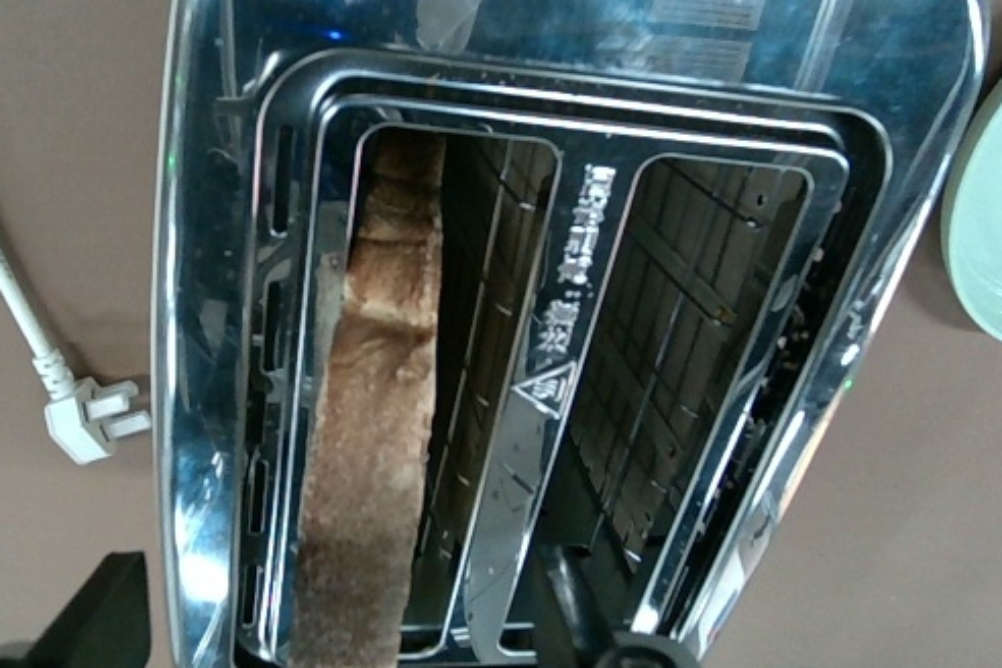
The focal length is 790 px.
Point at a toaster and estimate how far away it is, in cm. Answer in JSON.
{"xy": [683, 25], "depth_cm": 13.0}
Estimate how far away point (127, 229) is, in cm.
33.0
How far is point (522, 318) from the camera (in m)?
0.158
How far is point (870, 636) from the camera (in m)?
0.531
